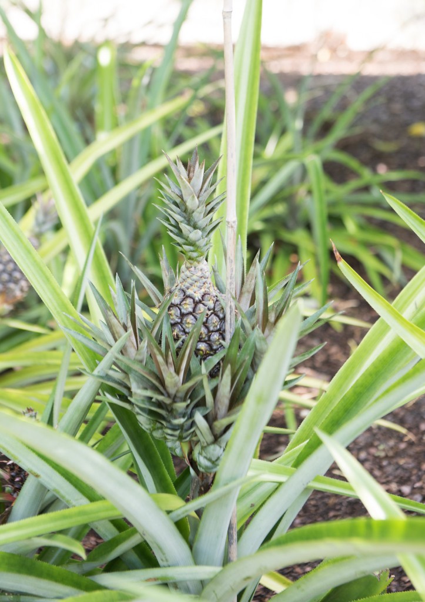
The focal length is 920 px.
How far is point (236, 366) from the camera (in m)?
1.02
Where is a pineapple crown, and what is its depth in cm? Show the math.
Position in the image: (191, 206)
Edges: (191, 260), (195, 149)
Size in pixels = √((195 − 191)² + (260 − 149)²) = 111 px
Real size ≈ 12.8 cm
Distance = focal length × real size / size in pixels = 920 × 12.8 / 111 = 106.1 cm
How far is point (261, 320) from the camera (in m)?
1.06
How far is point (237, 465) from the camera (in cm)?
99.3
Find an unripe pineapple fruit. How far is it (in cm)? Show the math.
Position in the image: (193, 248)
Edges: (195, 149), (202, 358)
Size in pixels = √((202 − 195)² + (358 − 149)²) = 209 px
Real size ≈ 24.4 cm
Distance = focal length × real size / size in pixels = 920 × 24.4 / 209 = 107.4 cm
